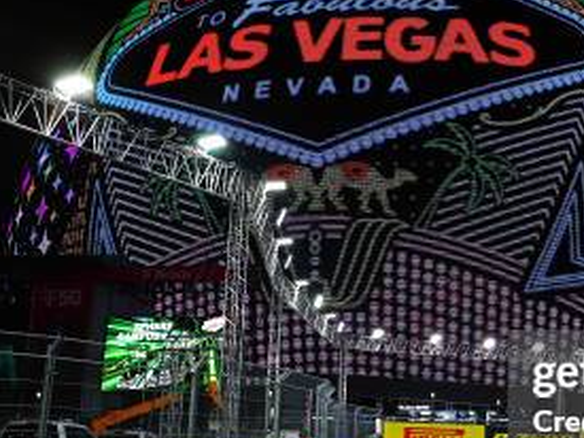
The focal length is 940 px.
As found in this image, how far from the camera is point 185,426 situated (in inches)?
847

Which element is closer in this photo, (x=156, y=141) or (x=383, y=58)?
(x=156, y=141)

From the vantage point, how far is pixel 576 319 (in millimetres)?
77310

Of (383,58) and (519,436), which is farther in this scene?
(383,58)

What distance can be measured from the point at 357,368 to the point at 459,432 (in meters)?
29.9

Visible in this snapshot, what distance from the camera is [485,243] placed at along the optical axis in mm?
77093

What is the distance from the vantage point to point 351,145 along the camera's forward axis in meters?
74.7

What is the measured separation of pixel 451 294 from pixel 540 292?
24.6 feet

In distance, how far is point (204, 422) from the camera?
23993 mm

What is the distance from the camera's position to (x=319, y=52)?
77.0 meters

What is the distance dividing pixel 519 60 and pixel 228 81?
2369cm

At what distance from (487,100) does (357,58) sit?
11038mm

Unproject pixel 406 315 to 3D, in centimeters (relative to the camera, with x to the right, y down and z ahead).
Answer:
(948, 797, 7716)

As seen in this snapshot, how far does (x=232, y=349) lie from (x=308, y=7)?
59.5 m

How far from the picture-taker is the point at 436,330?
76.9m

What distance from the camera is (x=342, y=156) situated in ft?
246

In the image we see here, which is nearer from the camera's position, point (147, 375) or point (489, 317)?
point (147, 375)

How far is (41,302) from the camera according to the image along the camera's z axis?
183ft

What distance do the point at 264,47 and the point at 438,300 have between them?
83.7 ft

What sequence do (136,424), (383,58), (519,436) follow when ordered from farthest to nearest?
(383,58), (519,436), (136,424)

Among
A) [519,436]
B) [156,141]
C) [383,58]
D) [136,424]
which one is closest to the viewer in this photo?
[156,141]

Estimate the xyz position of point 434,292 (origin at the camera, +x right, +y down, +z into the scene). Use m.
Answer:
(11.89, 6.11, 77.90)

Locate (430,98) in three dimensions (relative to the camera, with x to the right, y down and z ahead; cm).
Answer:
(1100, -957, 7459)
